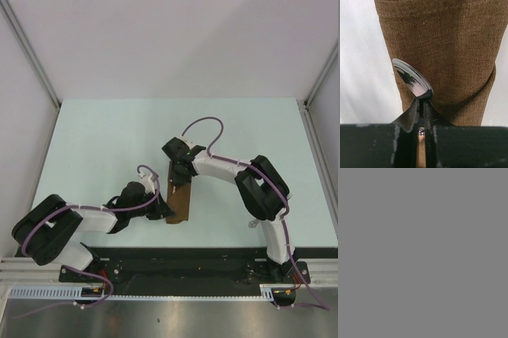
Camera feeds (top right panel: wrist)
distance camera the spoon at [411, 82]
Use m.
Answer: It's roughly 0.127 m from the lens.
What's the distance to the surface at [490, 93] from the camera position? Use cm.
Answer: About 13.6 cm from the camera.
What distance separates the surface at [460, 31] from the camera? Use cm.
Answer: Estimated at 10.5 cm.
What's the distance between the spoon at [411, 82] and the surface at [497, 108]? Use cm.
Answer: My estimate is 9.3 cm.
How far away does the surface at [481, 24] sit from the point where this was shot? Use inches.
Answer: Maybe 3.9 in.
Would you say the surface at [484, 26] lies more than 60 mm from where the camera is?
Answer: yes
